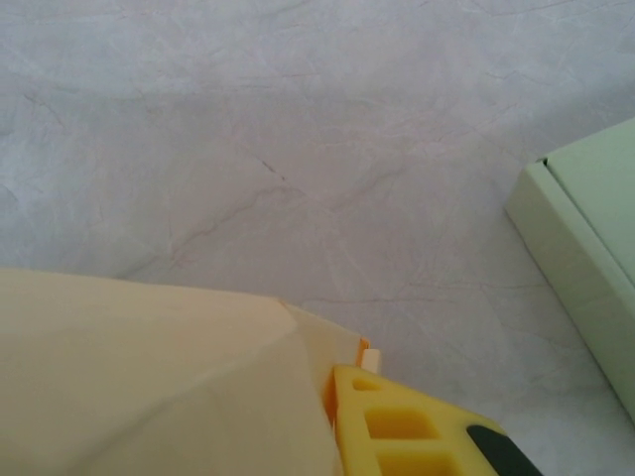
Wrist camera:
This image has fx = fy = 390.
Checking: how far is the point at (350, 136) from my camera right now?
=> Roughly 20.0cm
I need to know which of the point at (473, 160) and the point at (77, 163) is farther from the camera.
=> The point at (77, 163)
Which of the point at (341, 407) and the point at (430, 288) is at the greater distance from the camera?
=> The point at (430, 288)
